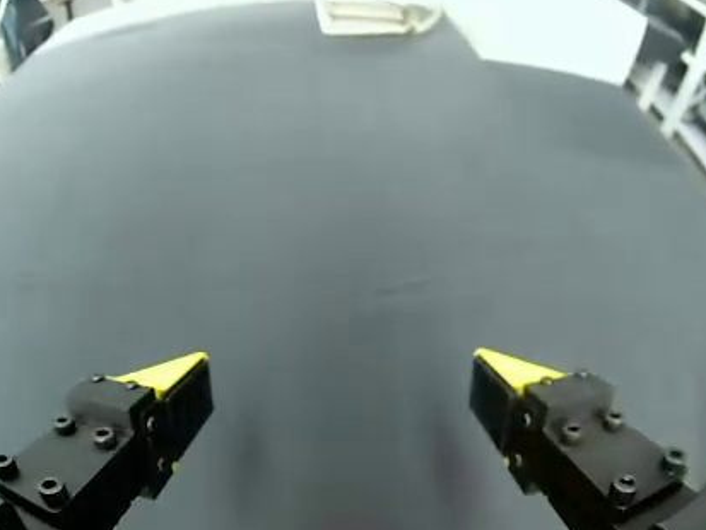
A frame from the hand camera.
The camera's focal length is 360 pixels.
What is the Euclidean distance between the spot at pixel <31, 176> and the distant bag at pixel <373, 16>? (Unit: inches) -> 21.7 in
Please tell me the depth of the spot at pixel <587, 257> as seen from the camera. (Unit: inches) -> 10.2 in
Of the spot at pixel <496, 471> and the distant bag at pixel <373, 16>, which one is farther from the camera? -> The distant bag at pixel <373, 16>
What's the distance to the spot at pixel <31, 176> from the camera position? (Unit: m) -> 0.281 m
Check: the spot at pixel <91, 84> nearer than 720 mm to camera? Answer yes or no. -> Yes
